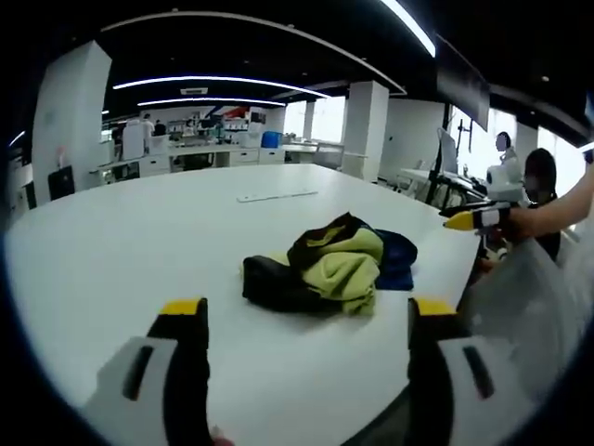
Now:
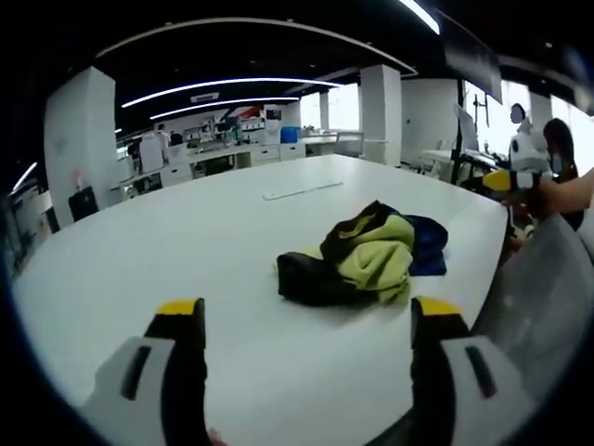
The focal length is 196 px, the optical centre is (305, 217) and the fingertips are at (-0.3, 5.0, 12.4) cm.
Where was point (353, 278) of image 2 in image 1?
[317, 286]
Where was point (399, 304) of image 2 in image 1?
[364, 315]
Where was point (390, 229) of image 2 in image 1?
[359, 242]
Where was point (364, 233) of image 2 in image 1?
[332, 243]
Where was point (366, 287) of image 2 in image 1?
[330, 296]
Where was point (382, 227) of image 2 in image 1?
[351, 239]
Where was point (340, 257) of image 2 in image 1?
[306, 264]
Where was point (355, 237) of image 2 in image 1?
[323, 246]
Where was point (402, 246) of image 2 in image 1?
[369, 259]
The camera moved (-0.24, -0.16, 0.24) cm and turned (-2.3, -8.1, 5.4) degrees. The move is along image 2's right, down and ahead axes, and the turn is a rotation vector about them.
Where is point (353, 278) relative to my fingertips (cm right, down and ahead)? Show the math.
In image 1: (317, 286)
Lens distortion: small
With the camera's turn undone = (317, 286) rotated by (2.3, 8.1, -5.4) degrees = (351, 276)
Parallax in x = 351 - 353 = -2 px, too small to triangulate
Depth ≈ 22.1 cm
Right of the camera ≈ 5.7 cm
Down from the camera ≈ 7.2 cm
From the fingertips = (right, down, depth) - fingertips = (5.7, 7.2, 22.1) - (-0.3, 5.0, 12.4) = (6.0, 2.2, 9.7) cm
Between the fingers? no
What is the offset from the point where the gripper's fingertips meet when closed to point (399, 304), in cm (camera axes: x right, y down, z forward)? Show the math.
In image 1: (364, 315)
Lens distortion: too large to triangulate
Depth ≈ 22.1 cm
Right of the camera ≈ 12.6 cm
Down from the camera ≈ 11.6 cm
From the fingertips = (right, down, depth) - fingertips = (12.6, 11.6, 22.1) - (-0.3, 5.0, 12.4) = (12.9, 6.6, 9.7) cm
Between the fingers? no
